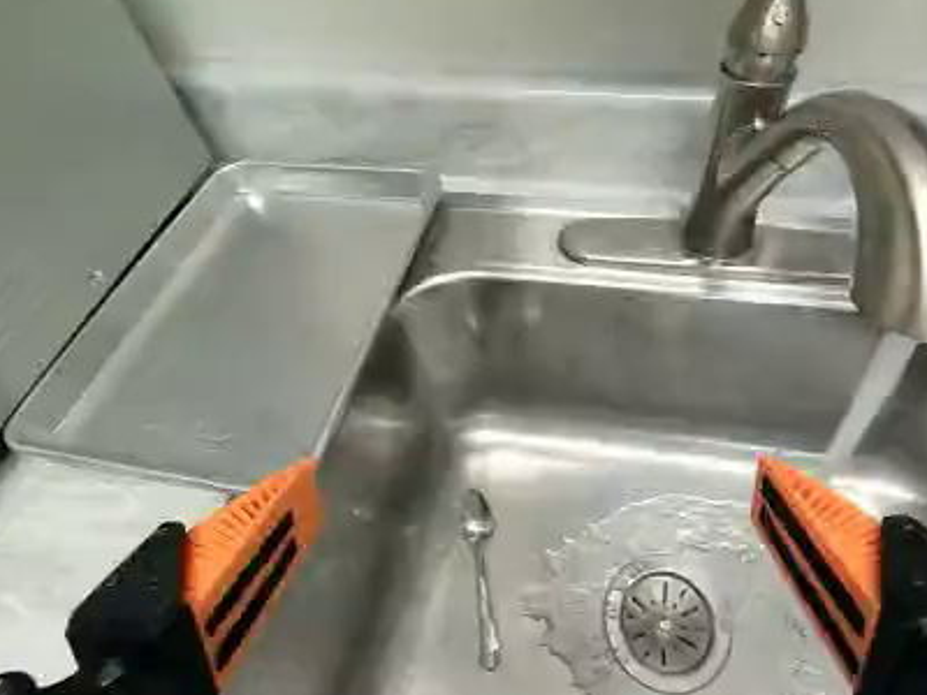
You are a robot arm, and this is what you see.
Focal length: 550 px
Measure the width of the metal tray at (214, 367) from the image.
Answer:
Close to 323 millimeters.
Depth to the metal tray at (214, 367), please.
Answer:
It's about 433 millimeters away.
